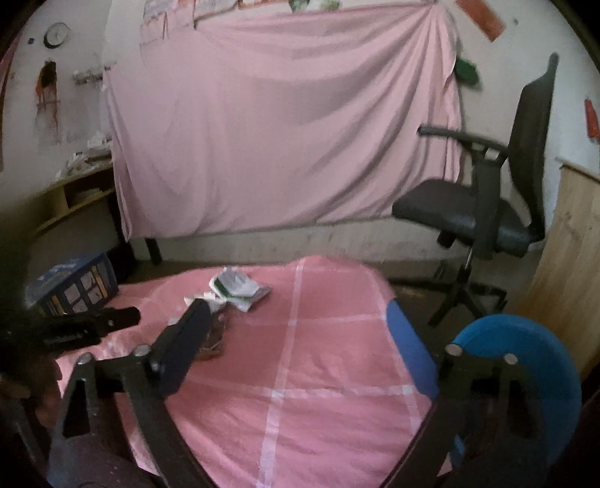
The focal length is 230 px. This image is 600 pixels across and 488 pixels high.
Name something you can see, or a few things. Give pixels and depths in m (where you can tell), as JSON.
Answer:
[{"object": "packet", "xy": [214, 338], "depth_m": 0.212}, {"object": "wrappers", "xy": [240, 287], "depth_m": 0.291}, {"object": "blue stool", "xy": [525, 357]}, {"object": "black office chair", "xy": [488, 210], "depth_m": 0.349}, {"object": "pink sheet", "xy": [281, 131], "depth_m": 0.935}]

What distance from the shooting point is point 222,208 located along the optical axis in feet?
3.65

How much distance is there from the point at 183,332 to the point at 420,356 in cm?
9.0

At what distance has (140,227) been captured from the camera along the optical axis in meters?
1.09

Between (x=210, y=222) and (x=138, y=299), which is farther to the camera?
(x=210, y=222)

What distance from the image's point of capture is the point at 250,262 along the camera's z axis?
1.30 meters

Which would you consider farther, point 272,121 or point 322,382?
point 272,121

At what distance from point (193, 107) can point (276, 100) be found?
0.41m

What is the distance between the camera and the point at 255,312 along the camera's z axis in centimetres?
25.8

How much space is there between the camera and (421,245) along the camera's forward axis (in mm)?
1129

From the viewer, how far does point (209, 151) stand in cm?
98.8

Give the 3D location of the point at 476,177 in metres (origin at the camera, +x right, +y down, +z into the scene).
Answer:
(0.367, -0.125, 0.346)

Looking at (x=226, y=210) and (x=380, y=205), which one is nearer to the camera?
(x=380, y=205)

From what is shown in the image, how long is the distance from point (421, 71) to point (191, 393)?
1241 millimetres

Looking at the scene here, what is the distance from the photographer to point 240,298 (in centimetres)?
27.1

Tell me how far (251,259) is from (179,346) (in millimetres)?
1235

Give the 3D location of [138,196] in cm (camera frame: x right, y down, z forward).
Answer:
(-87.5, -24.2, 106.2)

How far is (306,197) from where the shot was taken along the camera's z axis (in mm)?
1051
